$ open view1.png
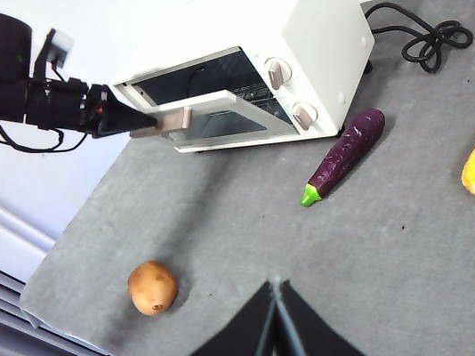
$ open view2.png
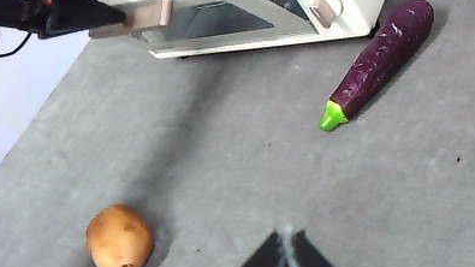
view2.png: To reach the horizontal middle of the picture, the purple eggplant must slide left.
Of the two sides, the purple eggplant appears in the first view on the right.
